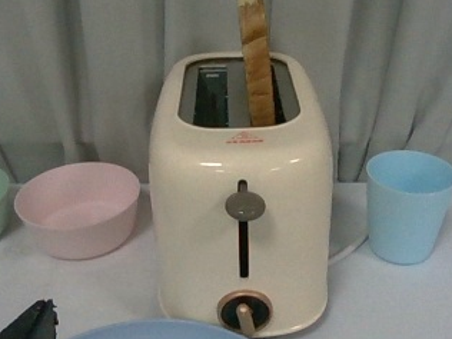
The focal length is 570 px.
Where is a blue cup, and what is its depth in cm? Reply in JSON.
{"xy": [405, 198], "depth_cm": 46.8}
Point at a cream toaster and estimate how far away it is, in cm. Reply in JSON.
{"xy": [242, 190], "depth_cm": 35.3}
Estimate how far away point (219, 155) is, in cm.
36.3
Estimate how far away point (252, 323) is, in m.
0.392
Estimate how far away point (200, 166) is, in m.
0.361
